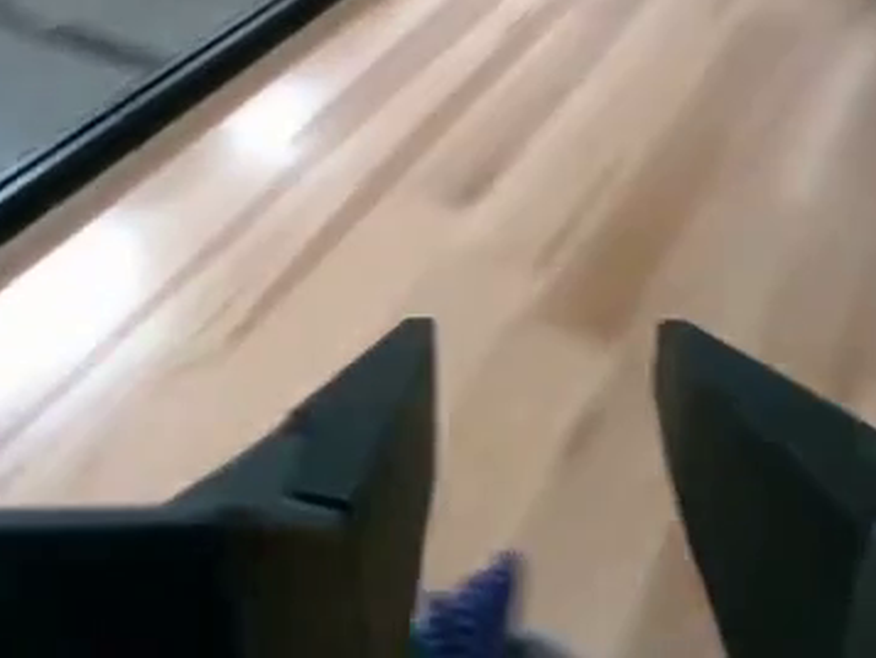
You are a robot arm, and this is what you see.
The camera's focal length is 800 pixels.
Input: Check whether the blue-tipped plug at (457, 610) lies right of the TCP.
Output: No.
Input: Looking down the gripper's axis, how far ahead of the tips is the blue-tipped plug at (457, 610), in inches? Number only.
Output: 3.2
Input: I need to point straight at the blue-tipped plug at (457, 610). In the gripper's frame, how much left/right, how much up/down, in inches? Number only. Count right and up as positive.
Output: -0.8, -5.1
